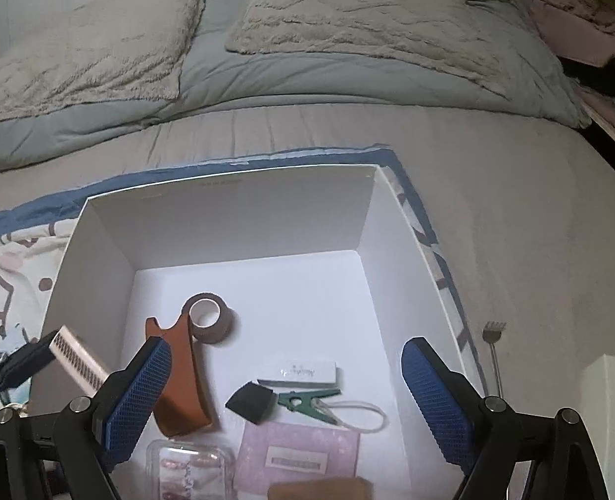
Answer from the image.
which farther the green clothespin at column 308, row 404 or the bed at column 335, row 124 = bed
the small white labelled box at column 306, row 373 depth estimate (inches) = 9.3
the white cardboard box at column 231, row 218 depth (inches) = 10.6
